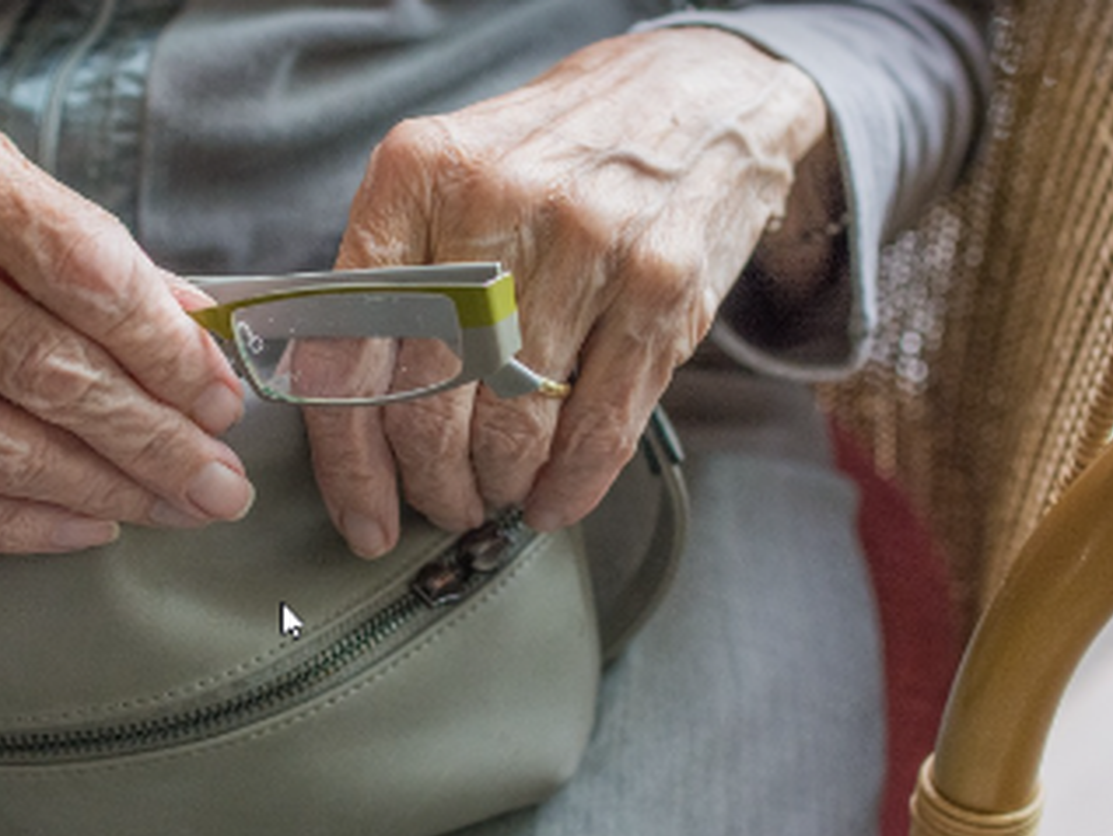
How much does the eyeglass lens seen at (351, 344) measure along its longest side?
1: 3 inches
2: 2 inches
3: 1 inch
4: 6 inches
Answer:
2
